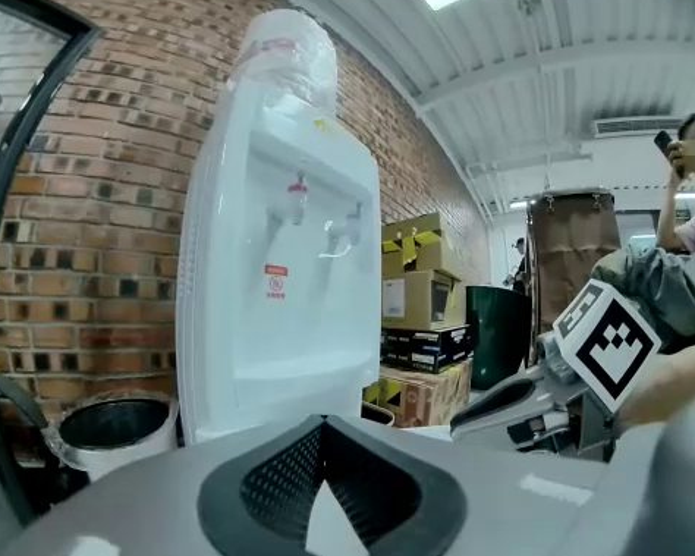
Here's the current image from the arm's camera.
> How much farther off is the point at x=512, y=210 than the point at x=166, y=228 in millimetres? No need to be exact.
3638 mm
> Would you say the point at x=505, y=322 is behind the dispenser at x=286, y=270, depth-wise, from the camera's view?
yes
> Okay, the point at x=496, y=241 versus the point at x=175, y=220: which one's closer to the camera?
the point at x=175, y=220
